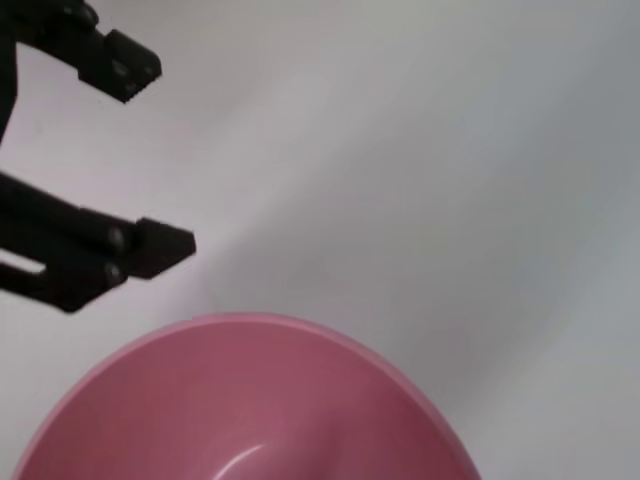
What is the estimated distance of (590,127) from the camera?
12.2cm

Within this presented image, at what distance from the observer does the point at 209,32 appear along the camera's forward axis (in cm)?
14.2

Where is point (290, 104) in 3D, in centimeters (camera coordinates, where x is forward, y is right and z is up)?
(13.6, -0.3, 2.8)

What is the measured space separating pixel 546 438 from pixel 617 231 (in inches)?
1.61

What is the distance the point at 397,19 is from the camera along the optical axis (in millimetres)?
136

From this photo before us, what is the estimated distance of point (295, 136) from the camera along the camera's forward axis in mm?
133

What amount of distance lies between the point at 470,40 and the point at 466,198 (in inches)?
1.34

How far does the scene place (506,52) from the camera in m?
0.128

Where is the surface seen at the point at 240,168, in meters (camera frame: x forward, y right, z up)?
(0.133, -0.014, 0.014)

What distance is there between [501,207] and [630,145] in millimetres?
27

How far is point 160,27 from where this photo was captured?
14.2 cm

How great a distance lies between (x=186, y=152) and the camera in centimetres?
13.6

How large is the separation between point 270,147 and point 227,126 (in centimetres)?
1.1

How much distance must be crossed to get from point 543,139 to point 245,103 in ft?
0.205

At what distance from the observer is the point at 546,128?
0.124m

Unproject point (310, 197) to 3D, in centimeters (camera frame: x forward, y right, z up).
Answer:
(12.9, 0.1, 0.8)

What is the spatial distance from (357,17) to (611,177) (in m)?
0.062

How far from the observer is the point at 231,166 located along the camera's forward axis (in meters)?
0.133
